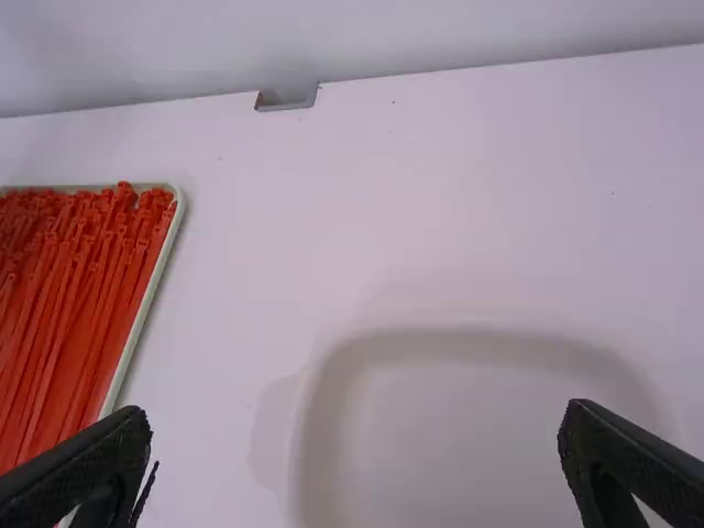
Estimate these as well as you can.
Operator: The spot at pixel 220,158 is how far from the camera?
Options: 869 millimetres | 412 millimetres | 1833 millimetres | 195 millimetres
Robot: 412 millimetres
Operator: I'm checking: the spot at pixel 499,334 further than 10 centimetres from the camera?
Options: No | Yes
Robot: Yes
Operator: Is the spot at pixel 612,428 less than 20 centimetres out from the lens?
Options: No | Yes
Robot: Yes
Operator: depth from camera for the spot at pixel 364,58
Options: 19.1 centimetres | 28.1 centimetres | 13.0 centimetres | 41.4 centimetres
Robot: 41.4 centimetres
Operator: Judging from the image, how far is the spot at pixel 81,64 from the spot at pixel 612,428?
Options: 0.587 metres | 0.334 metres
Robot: 0.587 metres
